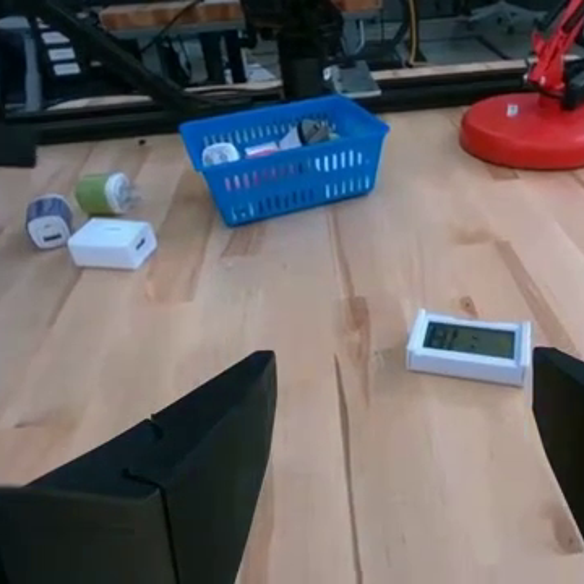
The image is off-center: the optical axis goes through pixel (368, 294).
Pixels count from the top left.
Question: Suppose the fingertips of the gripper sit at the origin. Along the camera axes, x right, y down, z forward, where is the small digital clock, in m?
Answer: (0.047, 0.014, 0.165)

